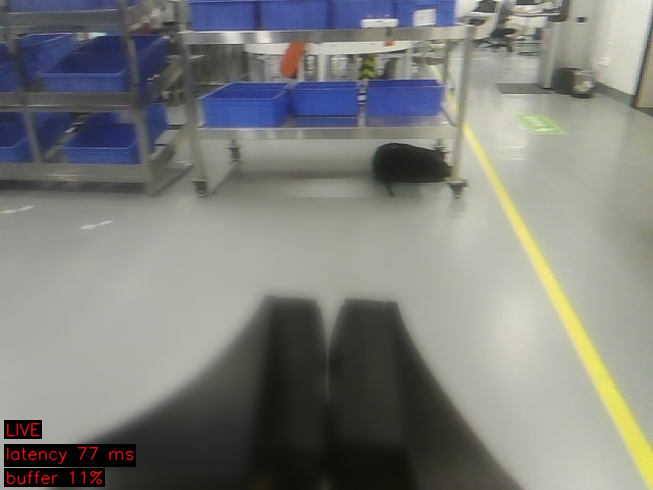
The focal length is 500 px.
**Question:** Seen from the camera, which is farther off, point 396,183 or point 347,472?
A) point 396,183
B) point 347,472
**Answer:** A) point 396,183

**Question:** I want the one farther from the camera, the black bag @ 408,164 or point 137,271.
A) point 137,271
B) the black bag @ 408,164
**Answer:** B) the black bag @ 408,164

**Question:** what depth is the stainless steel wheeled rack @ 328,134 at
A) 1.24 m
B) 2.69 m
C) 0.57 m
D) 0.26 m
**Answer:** B) 2.69 m

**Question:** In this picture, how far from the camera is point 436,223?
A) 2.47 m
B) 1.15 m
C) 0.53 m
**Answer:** A) 2.47 m

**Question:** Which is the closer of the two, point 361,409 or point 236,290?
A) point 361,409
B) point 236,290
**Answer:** A) point 361,409

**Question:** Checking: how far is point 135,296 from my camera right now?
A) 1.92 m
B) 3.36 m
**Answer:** A) 1.92 m

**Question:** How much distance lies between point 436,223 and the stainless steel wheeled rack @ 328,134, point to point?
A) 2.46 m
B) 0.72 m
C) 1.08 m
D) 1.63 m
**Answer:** B) 0.72 m

